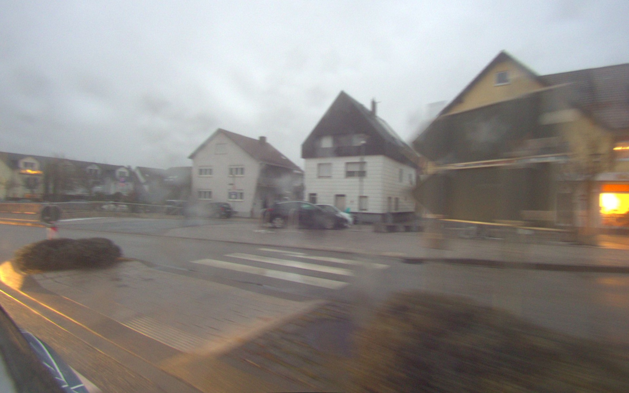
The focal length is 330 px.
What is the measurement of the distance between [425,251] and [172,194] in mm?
52653

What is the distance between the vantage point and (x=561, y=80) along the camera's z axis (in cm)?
215

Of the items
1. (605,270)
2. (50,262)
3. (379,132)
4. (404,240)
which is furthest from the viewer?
(379,132)

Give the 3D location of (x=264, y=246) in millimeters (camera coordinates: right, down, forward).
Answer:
(-1374, 1520, 9930)

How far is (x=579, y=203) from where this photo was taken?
201 centimetres

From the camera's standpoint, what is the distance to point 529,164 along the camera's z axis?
2291 millimetres

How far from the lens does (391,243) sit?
1068 cm

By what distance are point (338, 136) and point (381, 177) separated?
6041mm

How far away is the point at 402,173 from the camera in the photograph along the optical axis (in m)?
35.9

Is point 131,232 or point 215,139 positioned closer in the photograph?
point 131,232

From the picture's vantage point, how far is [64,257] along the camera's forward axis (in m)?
6.26

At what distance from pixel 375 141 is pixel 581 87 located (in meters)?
29.0

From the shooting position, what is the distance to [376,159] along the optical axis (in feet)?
99.9

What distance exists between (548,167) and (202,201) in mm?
40580

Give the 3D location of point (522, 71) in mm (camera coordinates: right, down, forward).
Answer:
(1479, -836, 2268)

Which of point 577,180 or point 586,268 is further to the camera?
point 586,268

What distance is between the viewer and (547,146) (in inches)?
86.3

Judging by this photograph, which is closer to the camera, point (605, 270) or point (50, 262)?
point (50, 262)

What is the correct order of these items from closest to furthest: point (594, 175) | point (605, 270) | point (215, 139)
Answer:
point (594, 175) < point (605, 270) < point (215, 139)

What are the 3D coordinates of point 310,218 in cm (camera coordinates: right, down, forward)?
(4, 115, 1657)

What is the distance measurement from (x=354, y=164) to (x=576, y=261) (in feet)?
81.6

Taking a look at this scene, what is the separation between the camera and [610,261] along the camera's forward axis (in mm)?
7367

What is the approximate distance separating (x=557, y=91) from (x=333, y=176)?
101ft
